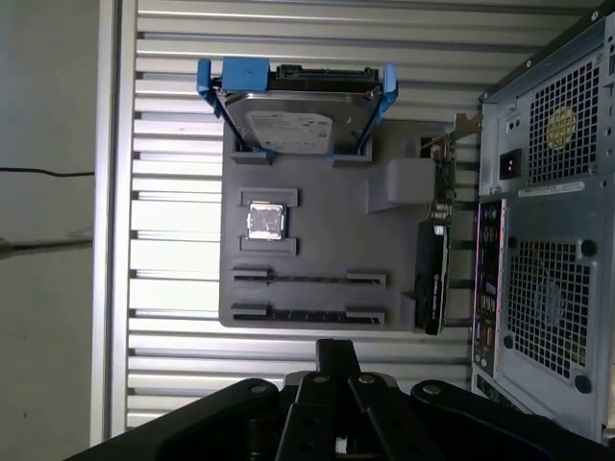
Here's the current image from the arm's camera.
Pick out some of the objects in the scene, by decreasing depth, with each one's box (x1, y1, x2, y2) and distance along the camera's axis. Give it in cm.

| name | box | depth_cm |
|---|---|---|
| gray plastic tray | [220, 122, 444, 330] | 37.1 |
| silver CPU chip | [247, 203, 286, 240] | 35.9 |
| computer case | [472, 1, 615, 443] | 26.7 |
| hard drive | [197, 58, 398, 158] | 24.4 |

